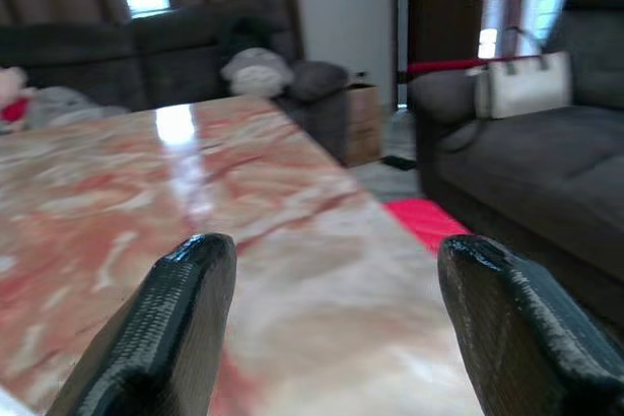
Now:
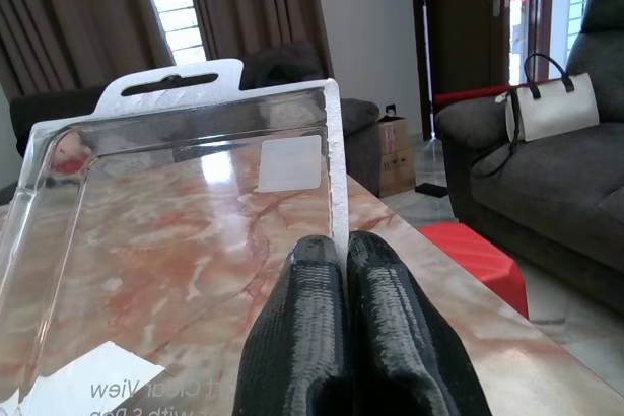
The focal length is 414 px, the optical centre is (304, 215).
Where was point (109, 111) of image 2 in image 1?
out of view
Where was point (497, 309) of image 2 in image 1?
hidden
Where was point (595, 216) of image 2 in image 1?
[559, 200]
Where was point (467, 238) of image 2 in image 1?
[433, 217]
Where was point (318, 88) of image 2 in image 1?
moved
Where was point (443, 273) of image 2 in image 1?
[420, 270]
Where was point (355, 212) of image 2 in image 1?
[316, 185]
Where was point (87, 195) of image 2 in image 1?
moved
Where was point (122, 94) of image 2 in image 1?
out of view
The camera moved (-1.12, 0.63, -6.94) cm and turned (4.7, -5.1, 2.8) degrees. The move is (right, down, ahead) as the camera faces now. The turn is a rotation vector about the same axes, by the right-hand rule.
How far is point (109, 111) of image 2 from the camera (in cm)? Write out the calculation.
Same point in image 1: out of view, so can't triangulate
Estimated depth ~ 14.8 cm
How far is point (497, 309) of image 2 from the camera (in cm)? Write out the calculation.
Same point in image 1: hidden, so can't triangulate
Estimated depth ~ 26.5 cm
